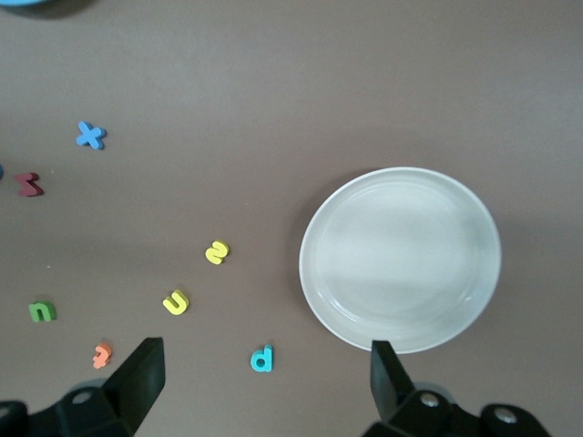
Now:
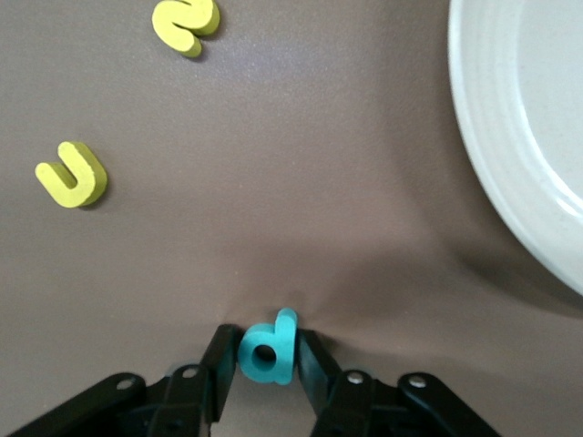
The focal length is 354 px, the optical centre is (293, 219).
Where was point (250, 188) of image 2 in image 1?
[243, 305]
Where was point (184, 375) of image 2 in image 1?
on the gripper
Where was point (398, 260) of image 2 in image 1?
[297, 327]
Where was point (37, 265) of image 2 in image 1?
[161, 334]
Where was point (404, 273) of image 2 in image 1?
[300, 331]
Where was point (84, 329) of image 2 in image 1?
[181, 356]
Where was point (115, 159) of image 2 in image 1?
[192, 296]
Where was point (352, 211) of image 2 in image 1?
[280, 312]
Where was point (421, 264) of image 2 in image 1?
[305, 328]
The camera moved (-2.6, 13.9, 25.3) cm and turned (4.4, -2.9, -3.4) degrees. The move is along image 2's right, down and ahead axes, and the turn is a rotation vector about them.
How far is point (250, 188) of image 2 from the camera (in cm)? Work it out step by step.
Same point in image 1: (243, 305)
Lens distortion: small
Corrected for the turn = (243, 305) rotated by (-4.4, 2.9, 3.4) degrees = (254, 331)
Shift in y = 331 - 188 = 143 px
Pixels from centre = 331 - 219 = 112 px
Depth = (focal length * move down - pixels from centre * move ahead) / shift = (354 * 13.9 - 112 * 25.3) / 143 = (4920.6 - 2833.6) / 143 = 2087 / 143 = 14.6 cm
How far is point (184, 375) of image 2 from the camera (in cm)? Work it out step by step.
Same point in image 1: it moves with the camera, so can't triangulate
Estimated depth ≈ 11.6 cm
